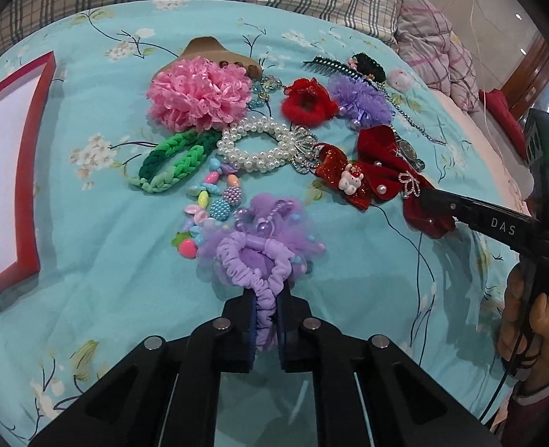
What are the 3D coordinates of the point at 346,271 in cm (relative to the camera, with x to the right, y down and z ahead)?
(4.5, 3.0, 13.3)

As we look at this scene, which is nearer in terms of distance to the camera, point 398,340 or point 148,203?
point 398,340

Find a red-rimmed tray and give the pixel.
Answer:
[29, 173]

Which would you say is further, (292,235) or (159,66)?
(159,66)

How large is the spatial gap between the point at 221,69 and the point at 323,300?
0.657 feet

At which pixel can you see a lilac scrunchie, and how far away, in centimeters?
(256,260), 11.4 centimeters

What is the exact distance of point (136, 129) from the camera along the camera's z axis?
0.493ft

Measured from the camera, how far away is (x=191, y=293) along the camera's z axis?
119 mm

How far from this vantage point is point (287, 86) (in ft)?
0.703

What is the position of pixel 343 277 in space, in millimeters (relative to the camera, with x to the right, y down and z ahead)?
(42, 33, 130)

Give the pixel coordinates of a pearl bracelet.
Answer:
(254,144)

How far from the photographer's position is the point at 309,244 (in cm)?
12.2

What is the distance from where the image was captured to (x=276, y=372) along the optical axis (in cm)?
10.4

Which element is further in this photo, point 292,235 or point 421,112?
point 421,112

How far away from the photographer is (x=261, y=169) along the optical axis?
15.8cm

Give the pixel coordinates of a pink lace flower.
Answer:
(200, 93)

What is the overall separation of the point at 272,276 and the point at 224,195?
0.224 feet

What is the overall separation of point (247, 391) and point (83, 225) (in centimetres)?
14.7

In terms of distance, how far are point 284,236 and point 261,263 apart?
0.020m

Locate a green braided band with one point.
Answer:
(171, 162)

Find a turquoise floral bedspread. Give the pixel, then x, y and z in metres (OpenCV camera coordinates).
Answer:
(94, 238), at (-0.117, 0.010, 0.112)

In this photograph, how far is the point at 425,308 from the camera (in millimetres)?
123

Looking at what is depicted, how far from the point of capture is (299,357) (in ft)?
0.223
